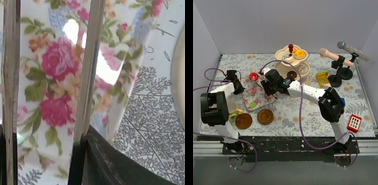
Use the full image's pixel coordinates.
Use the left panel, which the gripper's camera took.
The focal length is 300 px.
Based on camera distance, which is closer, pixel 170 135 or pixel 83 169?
pixel 83 169

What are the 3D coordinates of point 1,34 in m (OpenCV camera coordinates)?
(-0.073, -0.046, 0.230)

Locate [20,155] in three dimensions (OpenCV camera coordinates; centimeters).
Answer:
(-6.0, 5.2, 24.1)

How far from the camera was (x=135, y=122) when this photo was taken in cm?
24.3

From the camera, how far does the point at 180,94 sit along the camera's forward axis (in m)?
0.237

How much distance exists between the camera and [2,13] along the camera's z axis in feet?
0.748

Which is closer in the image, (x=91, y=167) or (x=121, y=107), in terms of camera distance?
(x=91, y=167)

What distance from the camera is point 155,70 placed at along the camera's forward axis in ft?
0.789

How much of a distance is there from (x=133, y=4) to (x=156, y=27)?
2.5 centimetres

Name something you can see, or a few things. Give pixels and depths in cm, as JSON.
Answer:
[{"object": "tray", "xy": [54, 60], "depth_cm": 23.3}]

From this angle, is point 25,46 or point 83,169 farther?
point 25,46

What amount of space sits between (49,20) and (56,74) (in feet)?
0.138

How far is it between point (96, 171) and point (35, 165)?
0.542ft

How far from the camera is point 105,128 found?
242mm

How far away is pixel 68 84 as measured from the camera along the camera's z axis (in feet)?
0.772

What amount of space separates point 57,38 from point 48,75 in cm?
2.9

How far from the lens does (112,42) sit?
0.236 m

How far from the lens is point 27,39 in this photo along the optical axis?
0.229 meters
